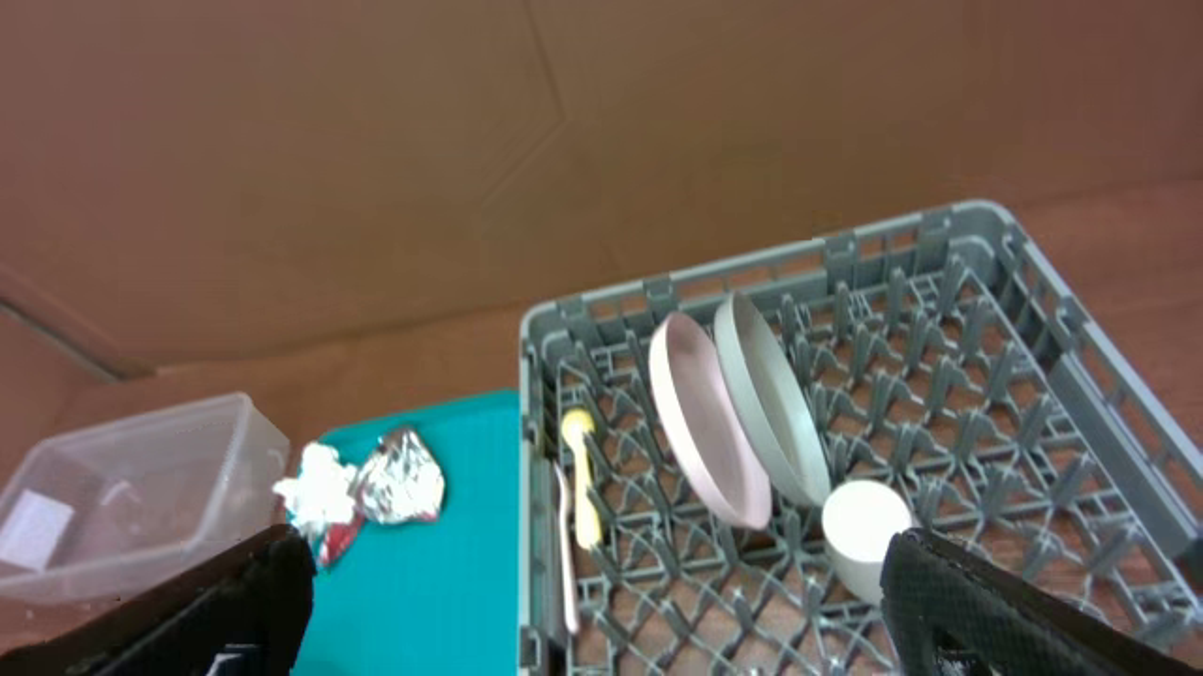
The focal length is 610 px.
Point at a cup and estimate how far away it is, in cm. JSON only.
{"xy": [863, 532], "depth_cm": 40.9}
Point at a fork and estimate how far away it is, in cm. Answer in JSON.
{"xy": [568, 575], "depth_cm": 52.5}
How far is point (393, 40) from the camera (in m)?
0.56
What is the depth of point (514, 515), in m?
0.63
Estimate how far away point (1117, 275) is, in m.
0.60
